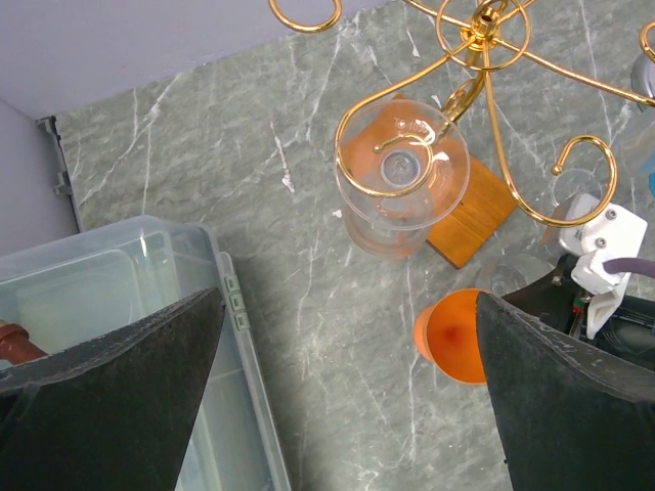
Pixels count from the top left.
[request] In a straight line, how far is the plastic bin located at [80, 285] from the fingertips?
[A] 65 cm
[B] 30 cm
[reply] B
